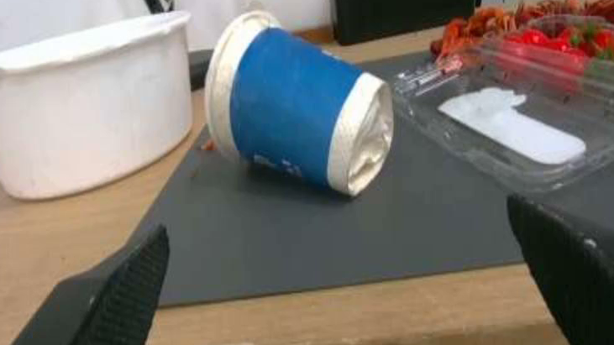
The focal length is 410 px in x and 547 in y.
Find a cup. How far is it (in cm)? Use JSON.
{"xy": [301, 112], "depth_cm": 25.7}
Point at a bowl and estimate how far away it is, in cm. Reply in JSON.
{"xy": [71, 101], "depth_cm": 32.3}
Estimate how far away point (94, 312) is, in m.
0.082
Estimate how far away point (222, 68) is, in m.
0.286
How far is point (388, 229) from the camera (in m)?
0.230
